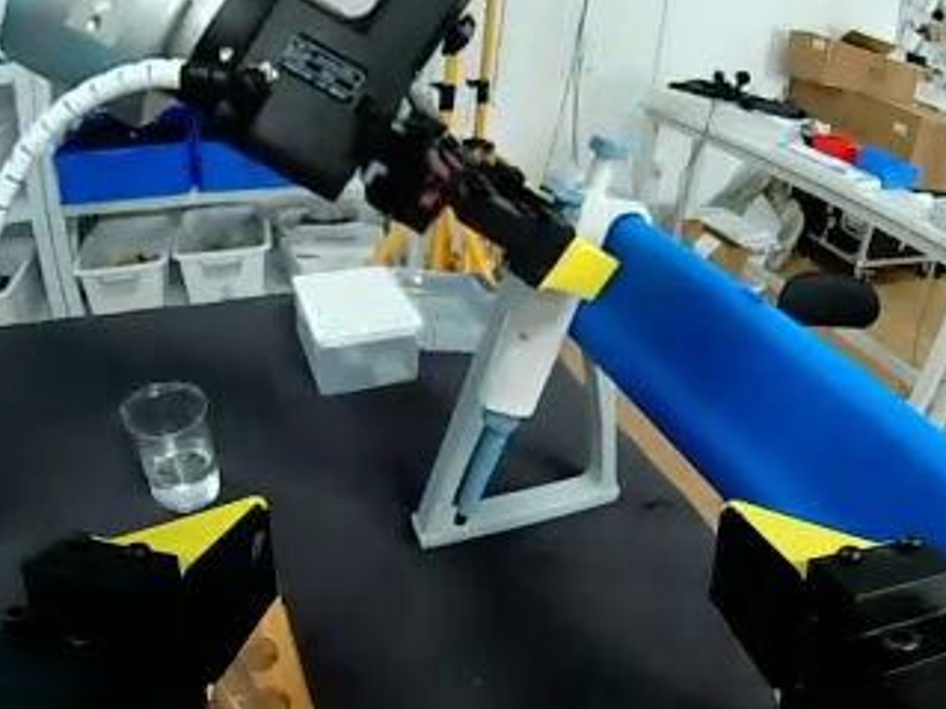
**Quick one: is the white box at (357,324) under 66 mm wide? Answer yes or no.**
no

**How far is the white box at (357,324) from where the picture was taken, in mm? Just the number.**
571

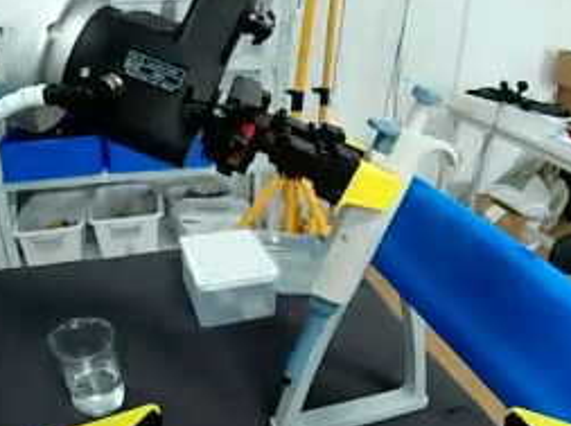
**How far is the white box at (229,271) from where the picture was taken, in mm? Just the number.**
575

